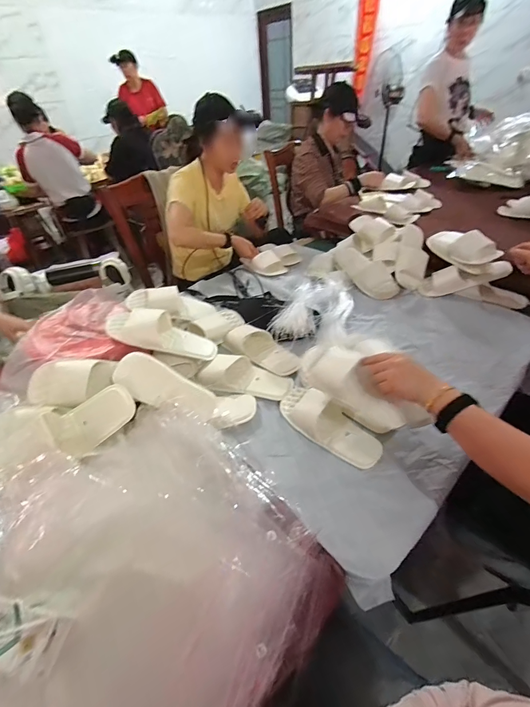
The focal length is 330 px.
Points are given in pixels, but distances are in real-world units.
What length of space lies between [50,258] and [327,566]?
2.583 meters

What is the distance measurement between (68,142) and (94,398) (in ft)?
6.493

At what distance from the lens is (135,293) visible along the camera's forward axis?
888 millimetres

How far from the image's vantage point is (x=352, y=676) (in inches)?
18.87

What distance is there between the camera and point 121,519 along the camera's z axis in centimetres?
50.0

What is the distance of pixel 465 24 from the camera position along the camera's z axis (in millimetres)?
1386

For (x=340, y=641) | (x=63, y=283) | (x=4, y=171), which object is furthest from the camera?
(x=4, y=171)

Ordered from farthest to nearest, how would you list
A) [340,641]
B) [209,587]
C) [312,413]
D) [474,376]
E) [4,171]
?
1. [4,171]
2. [474,376]
3. [312,413]
4. [340,641]
5. [209,587]

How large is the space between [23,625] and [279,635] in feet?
1.071

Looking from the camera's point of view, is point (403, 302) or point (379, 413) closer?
point (379, 413)

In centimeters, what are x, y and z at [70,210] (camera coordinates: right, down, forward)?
(-120.0, -88.2, 201.7)

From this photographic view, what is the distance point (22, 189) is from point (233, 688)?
274.4cm

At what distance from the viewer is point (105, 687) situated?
1.285ft

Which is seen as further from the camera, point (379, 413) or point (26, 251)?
point (26, 251)

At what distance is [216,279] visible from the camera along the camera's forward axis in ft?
3.882

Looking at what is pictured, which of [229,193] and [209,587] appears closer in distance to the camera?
[209,587]

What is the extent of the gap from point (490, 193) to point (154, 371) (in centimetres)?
143.8

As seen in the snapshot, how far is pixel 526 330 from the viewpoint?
2.740 ft

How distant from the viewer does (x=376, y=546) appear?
0.539 metres

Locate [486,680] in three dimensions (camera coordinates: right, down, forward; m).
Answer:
(0.553, 0.815, 0.814)

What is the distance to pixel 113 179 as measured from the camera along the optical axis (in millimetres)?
2168

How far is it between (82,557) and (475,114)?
7.746 ft

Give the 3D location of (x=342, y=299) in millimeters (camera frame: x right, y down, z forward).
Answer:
(236, -164, 992)
